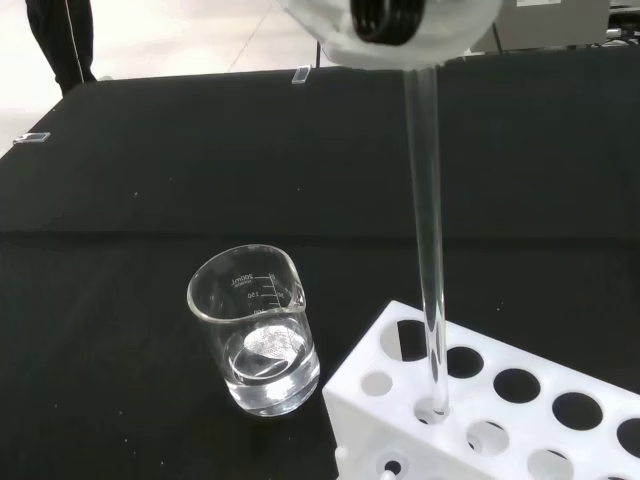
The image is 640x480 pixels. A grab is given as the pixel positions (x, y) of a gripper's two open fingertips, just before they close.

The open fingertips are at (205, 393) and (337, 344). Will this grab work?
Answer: No

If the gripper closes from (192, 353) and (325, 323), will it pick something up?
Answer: Yes

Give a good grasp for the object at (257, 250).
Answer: [[184, 339], [318, 290]]

